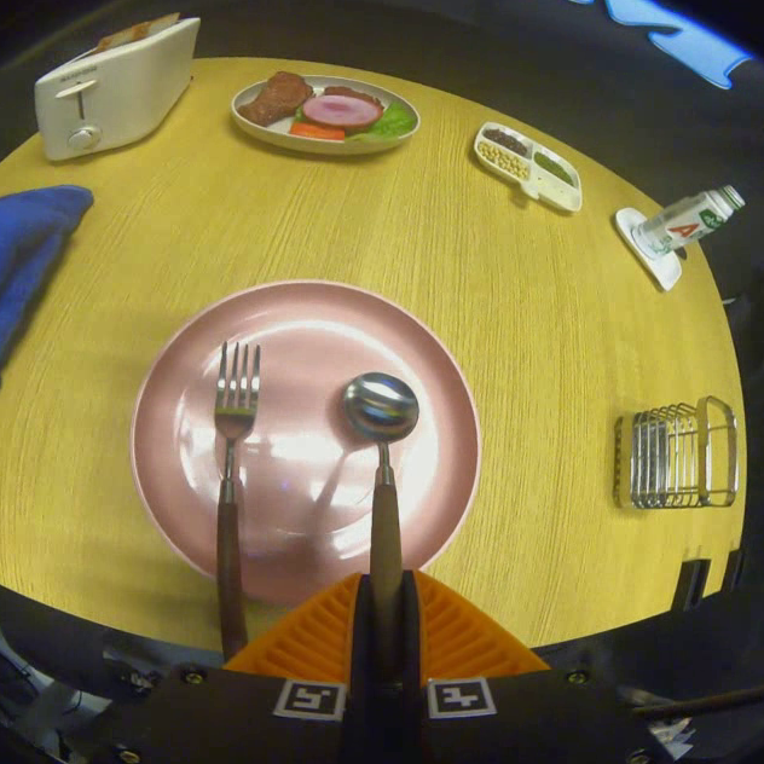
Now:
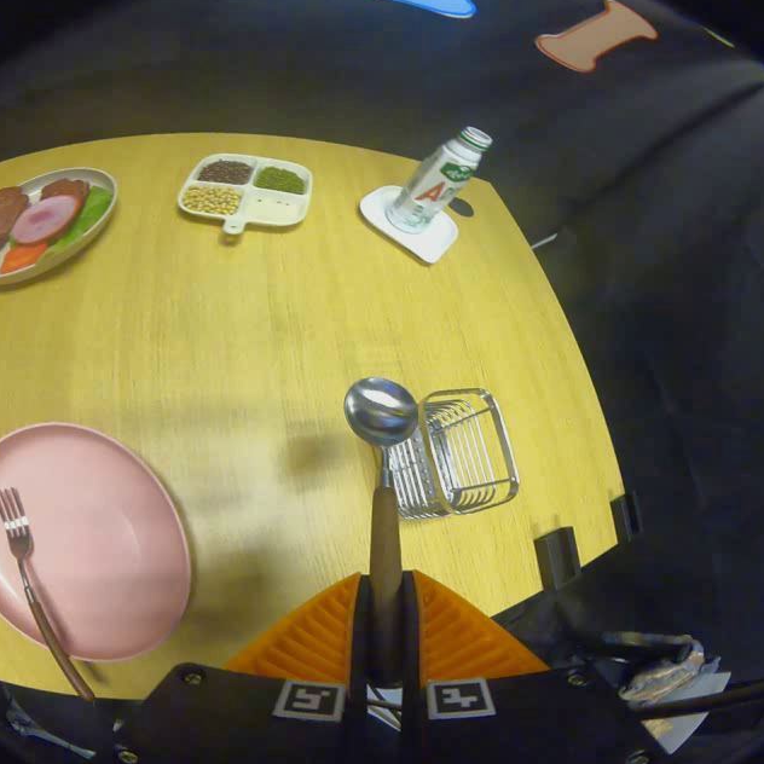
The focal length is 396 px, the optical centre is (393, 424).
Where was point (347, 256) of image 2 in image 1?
[609, 257]
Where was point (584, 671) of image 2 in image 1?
on the gripper
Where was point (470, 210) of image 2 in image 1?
[685, 254]
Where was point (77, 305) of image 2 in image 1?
[375, 196]
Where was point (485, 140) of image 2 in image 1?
[740, 201]
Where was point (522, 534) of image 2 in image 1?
[679, 554]
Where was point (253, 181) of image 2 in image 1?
[533, 160]
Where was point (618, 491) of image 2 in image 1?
[736, 544]
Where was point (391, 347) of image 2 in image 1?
[636, 350]
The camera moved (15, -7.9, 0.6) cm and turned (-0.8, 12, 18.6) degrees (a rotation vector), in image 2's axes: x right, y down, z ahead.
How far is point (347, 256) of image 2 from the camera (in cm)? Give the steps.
Same point in image 1: (609, 257)
Lens distortion: too large to triangulate
Depth by eye ≈ 44.4 cm
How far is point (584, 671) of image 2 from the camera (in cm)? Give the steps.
Same point in image 1: it moves with the camera, so can't triangulate
Depth by eye ≈ 6.4 cm
